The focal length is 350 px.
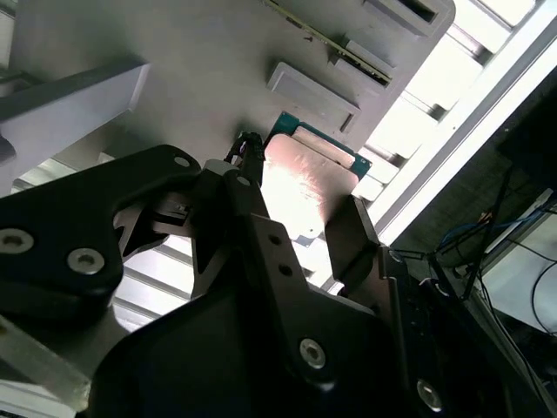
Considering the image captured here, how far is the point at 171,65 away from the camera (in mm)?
208

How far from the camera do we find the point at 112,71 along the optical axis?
17.7 cm

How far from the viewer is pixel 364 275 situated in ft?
0.413

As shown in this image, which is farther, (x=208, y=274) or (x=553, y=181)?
(x=553, y=181)

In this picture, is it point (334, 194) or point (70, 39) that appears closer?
point (334, 194)

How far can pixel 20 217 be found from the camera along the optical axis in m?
0.068

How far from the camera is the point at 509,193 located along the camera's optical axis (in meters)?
1.156

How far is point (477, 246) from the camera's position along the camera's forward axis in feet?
3.898

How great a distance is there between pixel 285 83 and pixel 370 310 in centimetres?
14.7

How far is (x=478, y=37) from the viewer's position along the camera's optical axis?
0.201m

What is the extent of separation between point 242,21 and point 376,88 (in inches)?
3.33

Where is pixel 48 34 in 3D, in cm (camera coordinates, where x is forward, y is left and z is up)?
(20.1, 13.5, 10.1)

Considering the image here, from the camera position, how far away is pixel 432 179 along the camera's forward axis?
24.7 centimetres

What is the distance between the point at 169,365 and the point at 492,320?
47.75 inches

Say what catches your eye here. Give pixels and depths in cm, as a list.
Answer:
- cpu (305, 178): 14.8 cm

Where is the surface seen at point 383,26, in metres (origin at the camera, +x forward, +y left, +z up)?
(0.193, -0.060, 0.101)

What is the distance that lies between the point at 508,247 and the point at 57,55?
1.311m

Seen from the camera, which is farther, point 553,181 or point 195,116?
point 553,181
